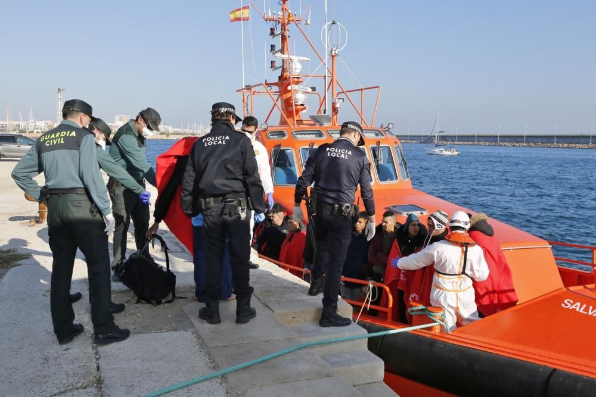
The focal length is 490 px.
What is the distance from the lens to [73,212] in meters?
3.21

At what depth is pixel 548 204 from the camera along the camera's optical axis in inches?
919

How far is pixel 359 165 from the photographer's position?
13.5ft

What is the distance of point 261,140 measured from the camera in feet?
26.7

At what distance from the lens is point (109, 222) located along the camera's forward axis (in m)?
3.33

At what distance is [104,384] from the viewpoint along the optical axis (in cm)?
279

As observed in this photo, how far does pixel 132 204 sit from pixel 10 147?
27206 millimetres

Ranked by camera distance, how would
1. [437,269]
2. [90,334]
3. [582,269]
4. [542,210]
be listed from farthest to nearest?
[542,210] > [582,269] > [437,269] > [90,334]

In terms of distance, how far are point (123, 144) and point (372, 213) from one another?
244cm

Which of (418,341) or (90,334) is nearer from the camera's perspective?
(90,334)

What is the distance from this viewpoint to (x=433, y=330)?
14.6 ft

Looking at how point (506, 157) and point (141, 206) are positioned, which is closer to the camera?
point (141, 206)

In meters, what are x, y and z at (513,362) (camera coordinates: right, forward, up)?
(1.76, 3.98, -1.34)

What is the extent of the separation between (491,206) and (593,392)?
65.2 feet

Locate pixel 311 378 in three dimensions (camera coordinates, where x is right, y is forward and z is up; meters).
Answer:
(0.08, 2.98, -1.11)

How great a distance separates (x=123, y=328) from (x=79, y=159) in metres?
1.31

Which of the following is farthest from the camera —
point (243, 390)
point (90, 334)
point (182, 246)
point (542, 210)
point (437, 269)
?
point (542, 210)

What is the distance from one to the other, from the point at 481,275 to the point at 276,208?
11.0 feet

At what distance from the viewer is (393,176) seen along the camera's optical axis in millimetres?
7945

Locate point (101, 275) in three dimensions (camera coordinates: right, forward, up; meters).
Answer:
(-1.36, 3.37, -0.54)

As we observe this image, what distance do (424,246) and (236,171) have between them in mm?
2304

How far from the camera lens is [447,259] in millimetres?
4148

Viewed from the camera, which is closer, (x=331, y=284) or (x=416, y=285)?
(x=331, y=284)
